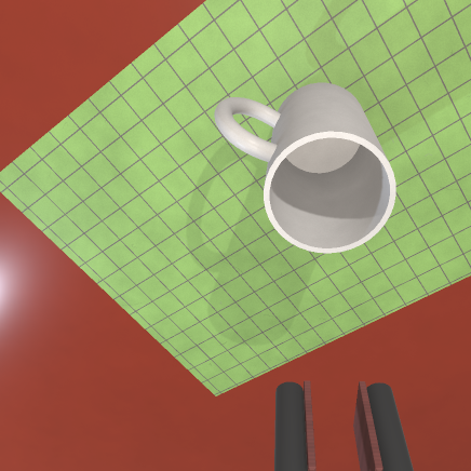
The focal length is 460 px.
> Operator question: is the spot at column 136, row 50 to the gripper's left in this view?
yep
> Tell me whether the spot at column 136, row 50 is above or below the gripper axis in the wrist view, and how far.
6.7 cm up
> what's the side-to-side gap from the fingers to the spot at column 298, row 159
0.3 cm to the left
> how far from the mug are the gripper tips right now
approximately 22.8 cm
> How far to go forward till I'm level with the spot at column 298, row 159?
approximately 23.0 cm
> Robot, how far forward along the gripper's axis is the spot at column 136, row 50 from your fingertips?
approximately 23.6 cm
